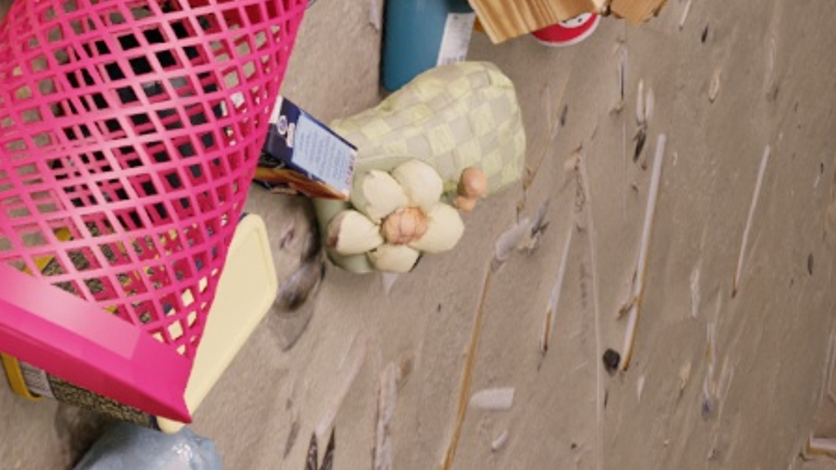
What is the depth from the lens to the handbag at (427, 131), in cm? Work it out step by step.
Edge pixels: (331, 126), (525, 126)
True size across the line of sight ~ 14.0 cm
Size in pixels = 525 - 331 = 194 px
Focal length ~ 1710 px
Depth = focal length * true size / size in pixels = 1710 * 14.0 / 194 = 123.4 cm
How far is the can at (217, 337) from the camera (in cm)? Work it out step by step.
Edge pixels: (13, 392), (272, 243)
True size across the line of sight ~ 17.0 cm
Size in pixels = sqrt((272 - 13)**2 + (392 - 243)**2) = 299 px
Depth = focal length * true size / size in pixels = 1710 * 17.0 / 299 = 97.2 cm
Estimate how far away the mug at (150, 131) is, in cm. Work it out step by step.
Edge pixels: (150, 3), (150, 226)
True size across the line of sight ~ 12.6 cm
Size in pixels = 226 - 3 = 223 px
Depth = focal length * true size / size in pixels = 1710 * 12.6 / 223 = 96.6 cm
